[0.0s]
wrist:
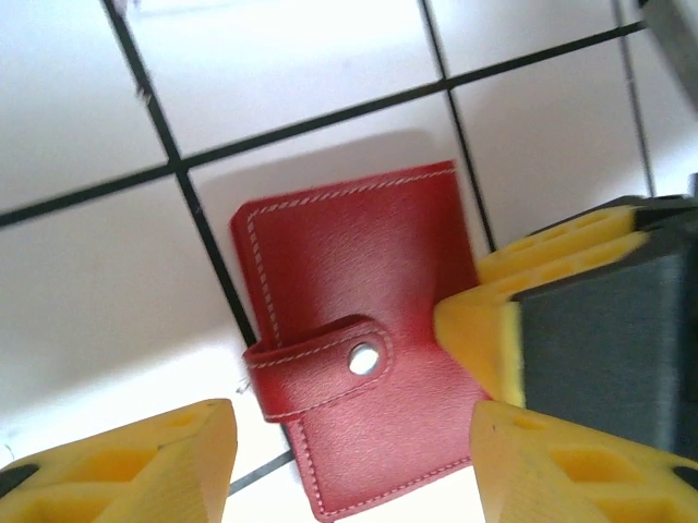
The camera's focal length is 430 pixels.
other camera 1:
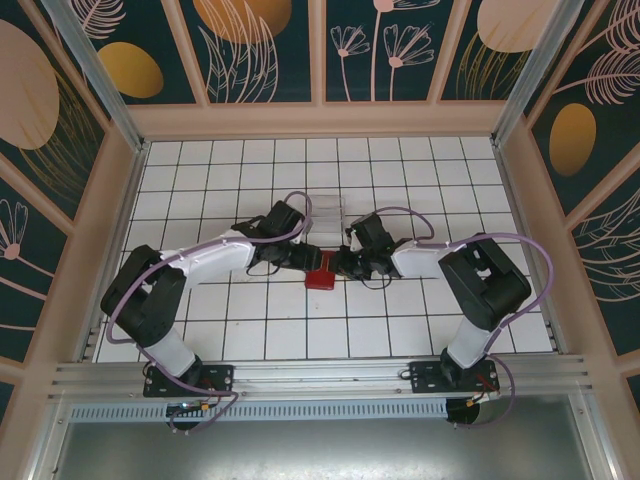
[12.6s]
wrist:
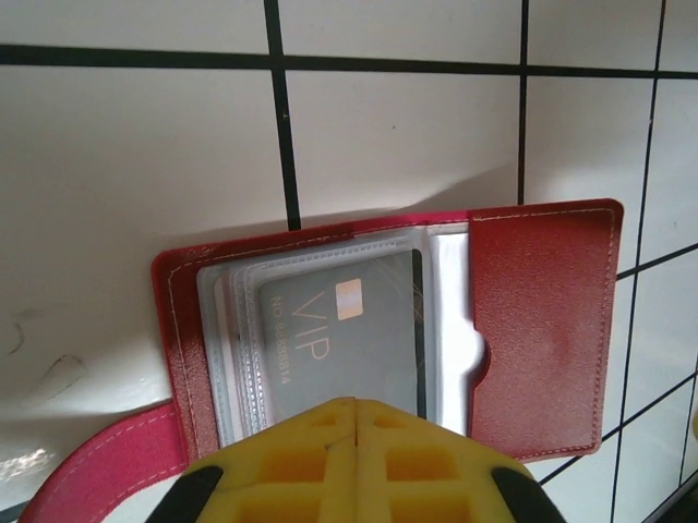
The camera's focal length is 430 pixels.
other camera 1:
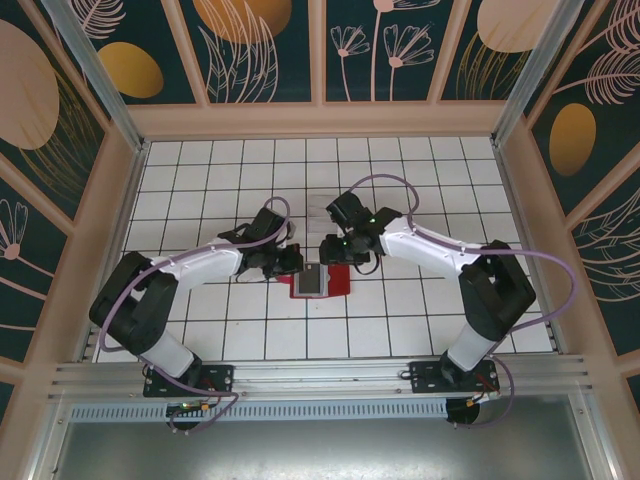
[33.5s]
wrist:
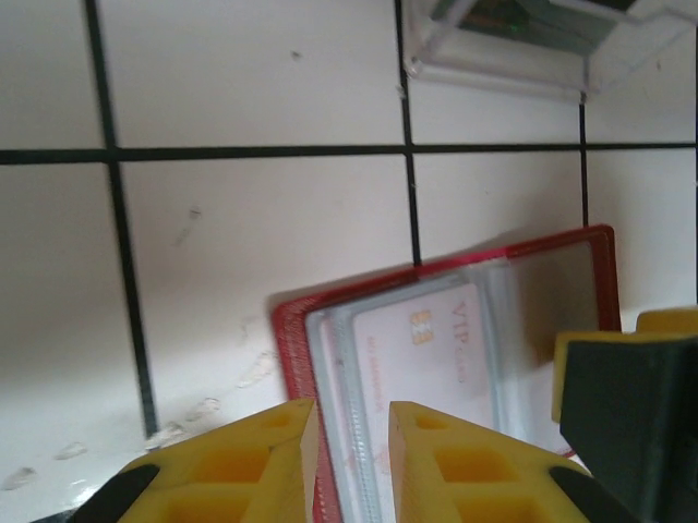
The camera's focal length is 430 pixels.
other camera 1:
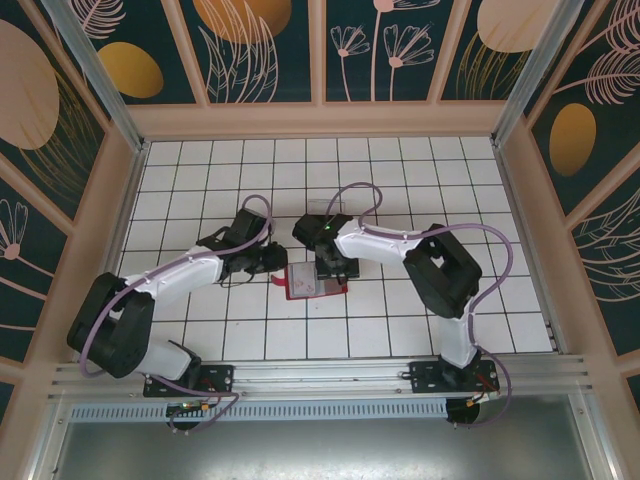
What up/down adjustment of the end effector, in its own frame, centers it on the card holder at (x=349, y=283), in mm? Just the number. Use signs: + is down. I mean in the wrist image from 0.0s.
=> -8
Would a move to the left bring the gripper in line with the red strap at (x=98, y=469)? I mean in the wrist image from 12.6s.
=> yes
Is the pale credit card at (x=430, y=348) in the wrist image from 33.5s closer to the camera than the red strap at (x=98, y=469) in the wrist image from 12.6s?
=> no
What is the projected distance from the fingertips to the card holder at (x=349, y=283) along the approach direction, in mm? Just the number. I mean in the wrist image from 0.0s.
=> 46
